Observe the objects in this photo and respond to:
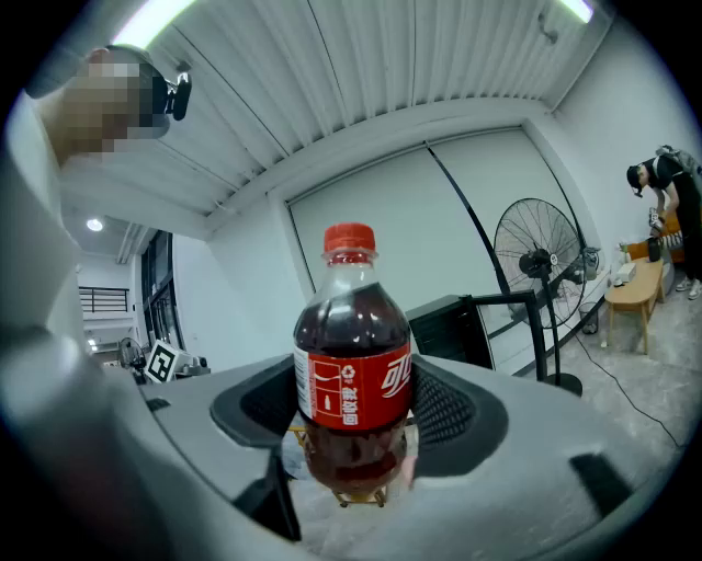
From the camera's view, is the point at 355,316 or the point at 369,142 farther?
the point at 369,142

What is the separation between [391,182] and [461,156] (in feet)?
3.087

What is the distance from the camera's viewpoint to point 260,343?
1.540 meters

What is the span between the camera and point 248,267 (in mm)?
1646

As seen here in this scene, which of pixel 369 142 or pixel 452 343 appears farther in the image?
pixel 369 142

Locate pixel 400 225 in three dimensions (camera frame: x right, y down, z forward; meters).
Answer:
(0.481, -0.510, 1.555)

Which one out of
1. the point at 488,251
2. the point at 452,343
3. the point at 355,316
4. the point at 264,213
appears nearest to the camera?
the point at 355,316

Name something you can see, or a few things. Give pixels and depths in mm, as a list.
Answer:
- drink bottle [354, 361]: 68 mm

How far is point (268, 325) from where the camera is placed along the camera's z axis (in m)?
1.535

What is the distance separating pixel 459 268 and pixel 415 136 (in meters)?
1.515

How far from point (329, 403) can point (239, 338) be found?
209.7cm

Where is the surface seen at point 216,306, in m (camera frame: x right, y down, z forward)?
(-1.702, 0.372, 1.725)

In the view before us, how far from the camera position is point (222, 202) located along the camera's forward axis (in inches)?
66.92

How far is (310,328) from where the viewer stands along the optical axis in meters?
0.077

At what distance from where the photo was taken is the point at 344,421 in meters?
0.063

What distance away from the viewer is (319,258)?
5.590 ft

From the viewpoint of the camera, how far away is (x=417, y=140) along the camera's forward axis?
1.505m

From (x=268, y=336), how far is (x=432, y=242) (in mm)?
1881
